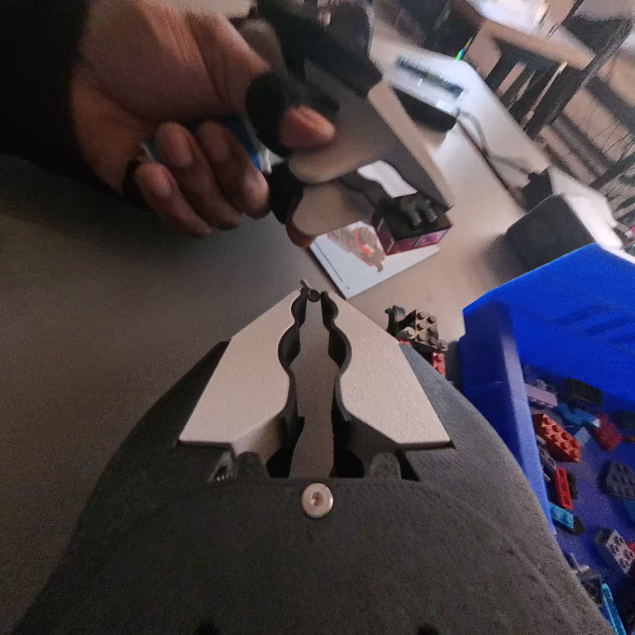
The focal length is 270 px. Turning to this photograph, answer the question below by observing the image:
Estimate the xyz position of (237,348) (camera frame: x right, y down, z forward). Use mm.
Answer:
(-28, 11, 93)

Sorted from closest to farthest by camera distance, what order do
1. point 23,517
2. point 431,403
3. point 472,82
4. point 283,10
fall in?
point 431,403
point 23,517
point 283,10
point 472,82

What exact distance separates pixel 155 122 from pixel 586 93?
3.54m

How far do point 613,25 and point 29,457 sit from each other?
226.4cm

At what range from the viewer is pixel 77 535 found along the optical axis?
4.9 centimetres

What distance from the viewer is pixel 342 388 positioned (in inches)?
3.10

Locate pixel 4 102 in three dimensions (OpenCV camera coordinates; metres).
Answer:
(-0.140, -0.096, 0.119)

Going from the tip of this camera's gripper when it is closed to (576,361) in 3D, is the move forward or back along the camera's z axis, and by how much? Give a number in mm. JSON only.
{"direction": "forward", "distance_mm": 61}

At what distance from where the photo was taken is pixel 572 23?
129.5cm

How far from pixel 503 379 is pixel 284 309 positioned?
0.424ft

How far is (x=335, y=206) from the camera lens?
0.17 metres

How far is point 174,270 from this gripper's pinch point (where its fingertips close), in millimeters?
92

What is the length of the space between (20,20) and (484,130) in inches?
21.20

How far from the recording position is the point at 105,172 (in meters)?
0.14

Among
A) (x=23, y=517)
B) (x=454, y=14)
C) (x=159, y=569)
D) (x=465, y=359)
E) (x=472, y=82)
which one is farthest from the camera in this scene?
(x=454, y=14)

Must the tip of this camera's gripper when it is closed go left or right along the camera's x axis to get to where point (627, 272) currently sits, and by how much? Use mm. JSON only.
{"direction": "right", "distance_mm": 171}

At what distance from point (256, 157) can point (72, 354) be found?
0.457ft

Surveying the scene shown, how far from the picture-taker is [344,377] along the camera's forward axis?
8.2 cm

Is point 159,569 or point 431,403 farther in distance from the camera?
point 431,403

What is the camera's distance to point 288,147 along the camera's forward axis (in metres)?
0.13

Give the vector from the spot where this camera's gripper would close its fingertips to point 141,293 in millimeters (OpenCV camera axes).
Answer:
(-103, 1, 4)

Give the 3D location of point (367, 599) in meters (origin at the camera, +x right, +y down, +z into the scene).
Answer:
(0.008, 0.042, 0.040)

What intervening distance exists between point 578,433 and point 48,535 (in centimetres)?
31.8

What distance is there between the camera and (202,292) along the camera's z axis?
6.65 inches

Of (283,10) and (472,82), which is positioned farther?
(472,82)

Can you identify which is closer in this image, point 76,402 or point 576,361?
point 76,402

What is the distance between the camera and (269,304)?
18.0cm
